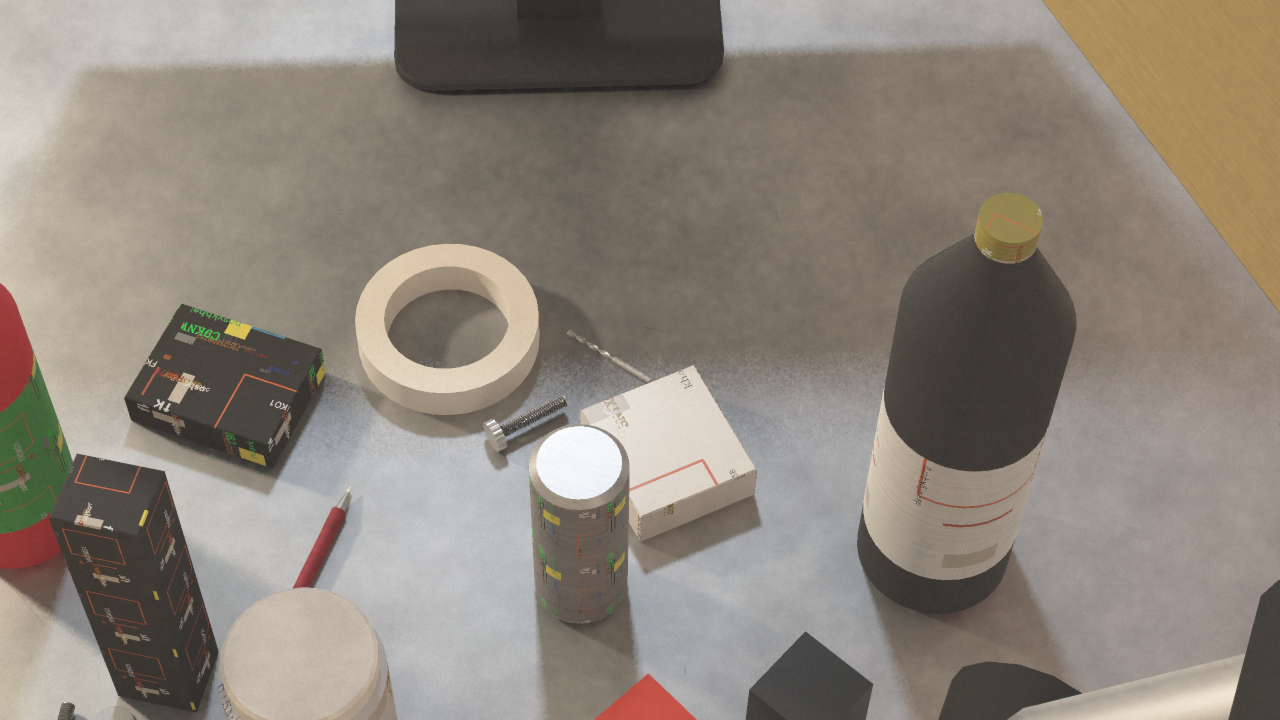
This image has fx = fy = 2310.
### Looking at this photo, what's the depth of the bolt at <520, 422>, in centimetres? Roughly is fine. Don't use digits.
One hundred thirty-seven centimetres

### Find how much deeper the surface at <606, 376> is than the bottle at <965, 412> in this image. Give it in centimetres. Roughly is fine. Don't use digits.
Twenty-six centimetres

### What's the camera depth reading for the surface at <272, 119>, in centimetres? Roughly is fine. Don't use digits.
One hundred fifty-one centimetres

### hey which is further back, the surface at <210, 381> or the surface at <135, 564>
The surface at <210, 381>

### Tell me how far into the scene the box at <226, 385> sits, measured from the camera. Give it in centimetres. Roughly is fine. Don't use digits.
One hundred thirty-seven centimetres

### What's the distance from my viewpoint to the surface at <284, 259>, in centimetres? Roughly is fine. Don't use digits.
One hundred forty-five centimetres

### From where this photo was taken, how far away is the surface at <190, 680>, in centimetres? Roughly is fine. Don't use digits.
One hundred twenty-five centimetres

